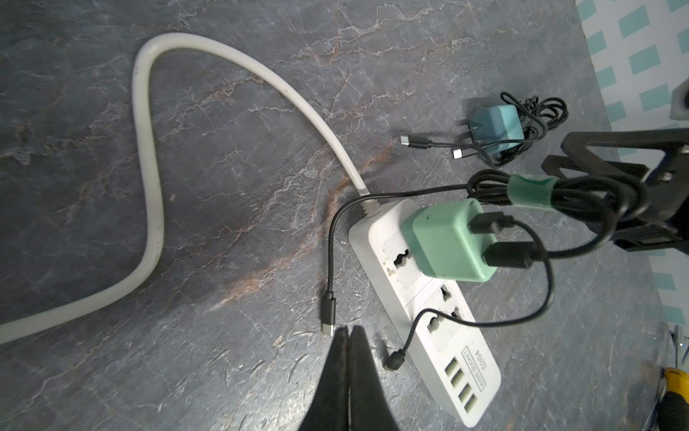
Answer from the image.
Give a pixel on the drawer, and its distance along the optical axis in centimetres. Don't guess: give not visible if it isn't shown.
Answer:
not visible
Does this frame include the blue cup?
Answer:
No.
Where along the depth axis is the mint-green cube charger, counting from the camera, in centimetres? Just the number. Don't guess: give not visible if it isn't shown.
Answer:
13.3
How far are the spot at pixel [444, 210] and the spot at pixel [451, 157] from each other, in centimetres? Just the number.
Answer:
11.7
